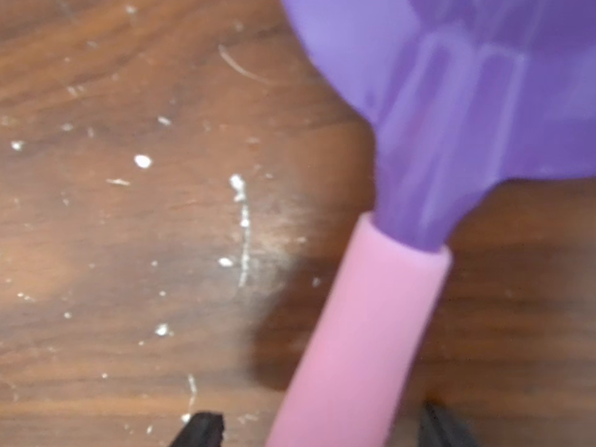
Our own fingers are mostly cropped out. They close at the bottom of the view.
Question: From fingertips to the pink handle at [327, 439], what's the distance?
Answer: 19 millimeters

